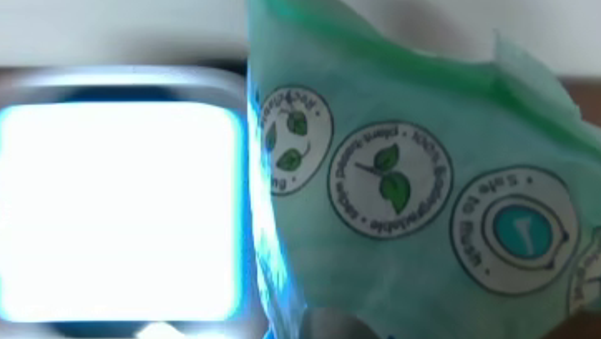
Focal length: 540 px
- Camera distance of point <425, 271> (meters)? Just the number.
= 0.079
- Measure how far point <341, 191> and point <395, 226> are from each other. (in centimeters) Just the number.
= 1.0
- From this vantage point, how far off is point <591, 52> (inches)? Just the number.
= 10.7
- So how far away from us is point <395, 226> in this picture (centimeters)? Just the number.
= 8.2
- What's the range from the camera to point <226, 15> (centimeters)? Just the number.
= 24.8
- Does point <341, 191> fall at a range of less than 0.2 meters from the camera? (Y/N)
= Y
